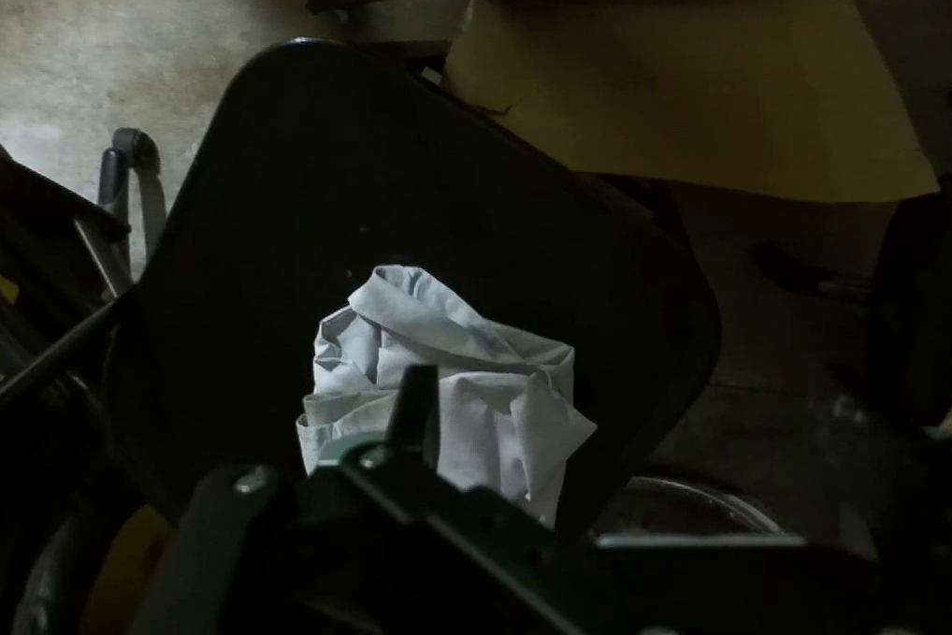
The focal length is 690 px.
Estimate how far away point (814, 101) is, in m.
0.83
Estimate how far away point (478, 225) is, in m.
0.47
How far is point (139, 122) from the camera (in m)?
1.23
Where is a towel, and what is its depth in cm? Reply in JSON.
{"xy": [512, 423], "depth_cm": 45.4}
